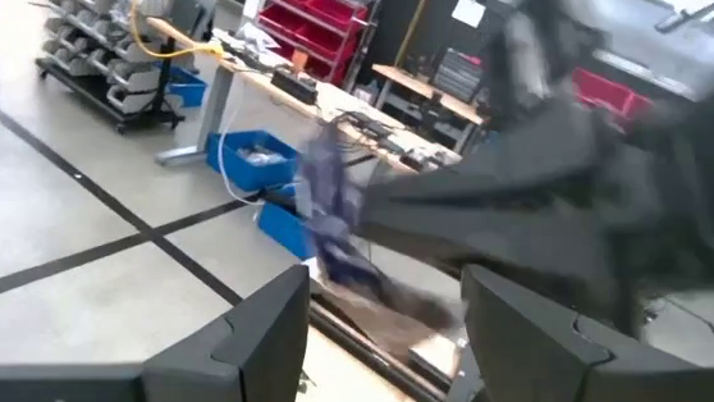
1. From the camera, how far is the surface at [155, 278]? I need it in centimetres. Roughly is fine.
175 centimetres
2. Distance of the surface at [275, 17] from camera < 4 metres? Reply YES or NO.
NO
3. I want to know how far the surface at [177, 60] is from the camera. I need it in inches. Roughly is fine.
112 inches
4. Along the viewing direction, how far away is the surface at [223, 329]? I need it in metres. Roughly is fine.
0.07 metres
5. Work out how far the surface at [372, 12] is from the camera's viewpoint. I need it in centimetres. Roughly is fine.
463 centimetres
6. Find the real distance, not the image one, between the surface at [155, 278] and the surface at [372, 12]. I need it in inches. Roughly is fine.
154 inches
